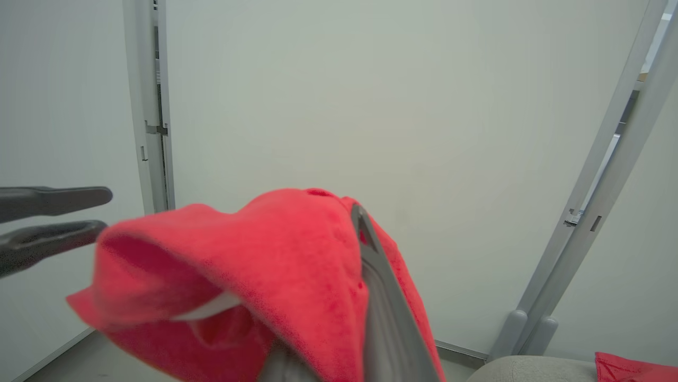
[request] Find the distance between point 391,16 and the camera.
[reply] about 47.7 cm
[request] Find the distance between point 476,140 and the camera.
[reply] about 51.7 cm
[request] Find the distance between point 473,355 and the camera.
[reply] about 66.3 cm
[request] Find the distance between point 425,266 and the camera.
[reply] about 62.4 cm
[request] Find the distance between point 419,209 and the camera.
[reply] about 58.8 cm
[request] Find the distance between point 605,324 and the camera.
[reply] about 55.3 cm
